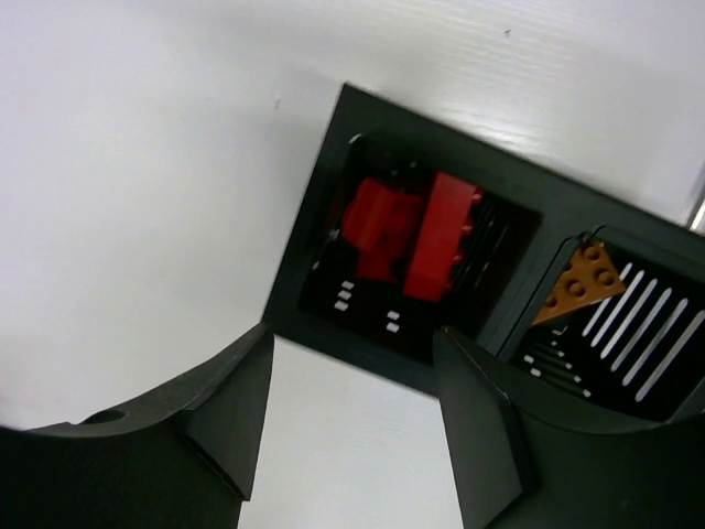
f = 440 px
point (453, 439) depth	12 cm
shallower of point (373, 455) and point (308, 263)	Point (308, 263)
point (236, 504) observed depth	10 cm
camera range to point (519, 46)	26 cm
